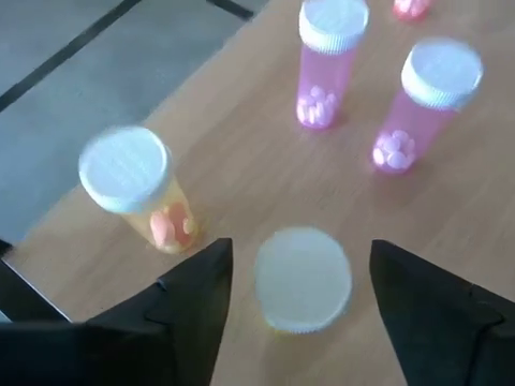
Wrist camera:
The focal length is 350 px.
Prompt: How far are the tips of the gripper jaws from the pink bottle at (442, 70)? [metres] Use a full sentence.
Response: From the fingertips, the distance to the pink bottle at (442, 70) comes to 0.081 m.

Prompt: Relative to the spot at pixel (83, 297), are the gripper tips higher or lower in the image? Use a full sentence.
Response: The gripper tips are higher in the image.

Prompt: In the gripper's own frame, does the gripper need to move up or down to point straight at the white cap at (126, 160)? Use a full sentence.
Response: To aim directly at the white cap at (126, 160), the end effector must shift, in its own frame, up.

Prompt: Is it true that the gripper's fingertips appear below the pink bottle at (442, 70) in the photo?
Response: Yes.

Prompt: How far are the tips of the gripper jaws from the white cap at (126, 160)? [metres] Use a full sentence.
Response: From the fingertips, the distance to the white cap at (126, 160) comes to 0.064 m.

